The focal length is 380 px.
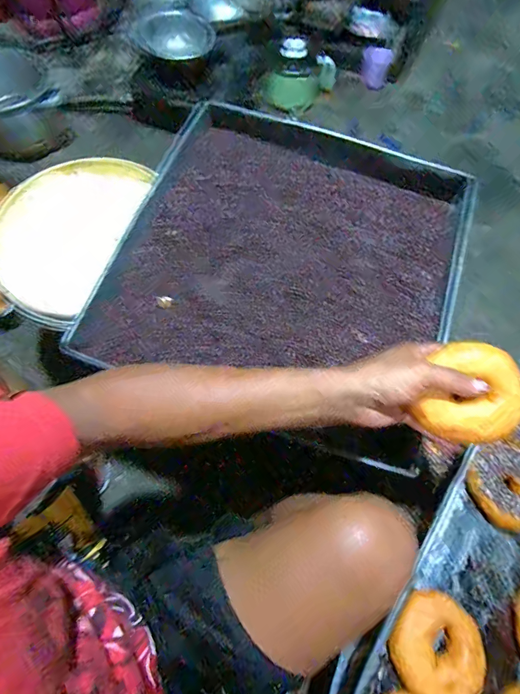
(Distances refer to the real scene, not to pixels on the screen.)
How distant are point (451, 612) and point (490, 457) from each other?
19.0cm

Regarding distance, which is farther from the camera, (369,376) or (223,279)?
(223,279)

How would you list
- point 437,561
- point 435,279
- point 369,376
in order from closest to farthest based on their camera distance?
1. point 369,376
2. point 437,561
3. point 435,279

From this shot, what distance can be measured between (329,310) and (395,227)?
194 mm

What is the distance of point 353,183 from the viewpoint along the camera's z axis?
62.4 cm

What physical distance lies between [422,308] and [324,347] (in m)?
0.157

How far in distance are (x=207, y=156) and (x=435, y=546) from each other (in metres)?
0.642

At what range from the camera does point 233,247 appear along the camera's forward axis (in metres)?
0.570

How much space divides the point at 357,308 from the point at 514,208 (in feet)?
3.357

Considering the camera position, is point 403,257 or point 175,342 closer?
point 175,342

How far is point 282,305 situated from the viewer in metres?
0.545

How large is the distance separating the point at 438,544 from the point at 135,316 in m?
0.500

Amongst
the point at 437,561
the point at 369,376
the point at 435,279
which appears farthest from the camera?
the point at 435,279

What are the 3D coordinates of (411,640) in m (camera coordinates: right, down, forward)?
(0.171, 0.332, 0.430)

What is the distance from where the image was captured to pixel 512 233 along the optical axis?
1.213 meters

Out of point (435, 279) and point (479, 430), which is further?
point (435, 279)

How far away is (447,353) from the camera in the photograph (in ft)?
1.117

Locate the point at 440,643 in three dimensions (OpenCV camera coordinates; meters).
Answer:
(0.206, 0.337, 0.431)

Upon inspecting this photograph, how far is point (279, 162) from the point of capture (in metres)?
0.627

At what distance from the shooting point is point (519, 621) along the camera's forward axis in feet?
1.421

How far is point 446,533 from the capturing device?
0.490 metres

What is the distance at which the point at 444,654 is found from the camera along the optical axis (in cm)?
42.6

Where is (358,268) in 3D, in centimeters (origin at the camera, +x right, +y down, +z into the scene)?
(14.9, -11.9, 56.6)
